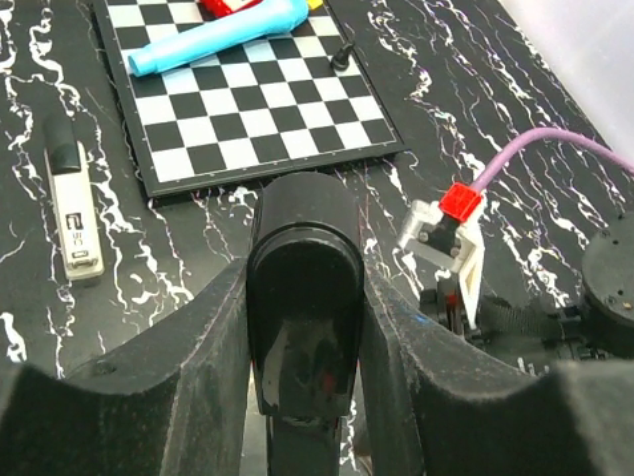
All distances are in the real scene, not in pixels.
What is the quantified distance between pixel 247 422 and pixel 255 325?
359 mm

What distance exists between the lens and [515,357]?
0.302m

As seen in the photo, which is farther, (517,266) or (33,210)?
(517,266)

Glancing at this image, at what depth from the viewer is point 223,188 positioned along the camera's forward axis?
0.555 metres

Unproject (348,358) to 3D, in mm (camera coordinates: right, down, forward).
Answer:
(8, 31, 137)

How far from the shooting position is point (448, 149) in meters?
0.680

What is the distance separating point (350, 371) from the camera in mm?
140

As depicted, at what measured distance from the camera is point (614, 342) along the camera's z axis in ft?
0.853

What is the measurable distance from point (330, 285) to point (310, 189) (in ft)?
0.089

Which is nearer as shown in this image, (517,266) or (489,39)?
(517,266)

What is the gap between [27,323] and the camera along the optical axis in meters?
0.441

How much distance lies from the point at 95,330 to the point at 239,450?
37.9cm

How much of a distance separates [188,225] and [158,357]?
457 millimetres

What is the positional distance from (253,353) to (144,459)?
0.267 ft

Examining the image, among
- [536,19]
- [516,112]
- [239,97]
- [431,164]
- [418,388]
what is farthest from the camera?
[536,19]

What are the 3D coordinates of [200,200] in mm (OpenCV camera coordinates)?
(-122, -40, 541)

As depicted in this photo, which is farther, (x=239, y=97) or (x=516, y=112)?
(x=516, y=112)

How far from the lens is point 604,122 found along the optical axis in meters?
0.798

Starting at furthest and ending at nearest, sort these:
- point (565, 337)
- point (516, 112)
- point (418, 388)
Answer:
1. point (516, 112)
2. point (565, 337)
3. point (418, 388)

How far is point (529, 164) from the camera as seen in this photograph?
71.4 cm

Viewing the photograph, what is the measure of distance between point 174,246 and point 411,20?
0.521 meters

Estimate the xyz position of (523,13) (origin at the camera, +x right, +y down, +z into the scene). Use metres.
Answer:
(0.365, -0.396, 0.899)

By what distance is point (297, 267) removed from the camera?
0.398 feet
